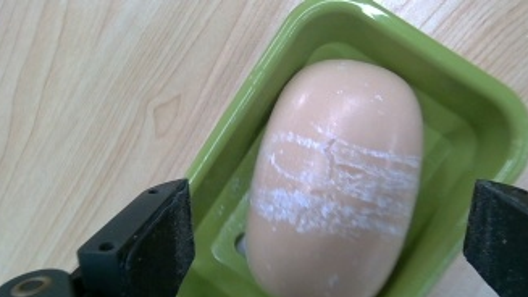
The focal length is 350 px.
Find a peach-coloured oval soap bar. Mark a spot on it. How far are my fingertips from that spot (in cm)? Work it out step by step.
Where the fingertips would meet: at (325, 200), depth ≈ 11.2 cm
Peach-coloured oval soap bar: at (336, 181), depth ≈ 10.0 cm
Ahead = object depth - fingertip depth = 10.0 - 11.2 = -1.2 cm
Right of the fingertips ≈ 0.2 cm
Down from the fingertips ≈ -0.5 cm
Total distance = √(ahead² + right² + down²) = √((-1.2)² + 0.2² + (-0.5)²) = 1.3 cm
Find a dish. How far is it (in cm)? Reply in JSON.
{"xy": [469, 121], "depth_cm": 12.5}
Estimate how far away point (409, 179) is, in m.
0.10
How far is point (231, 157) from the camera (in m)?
0.13
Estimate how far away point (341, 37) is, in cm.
12.5
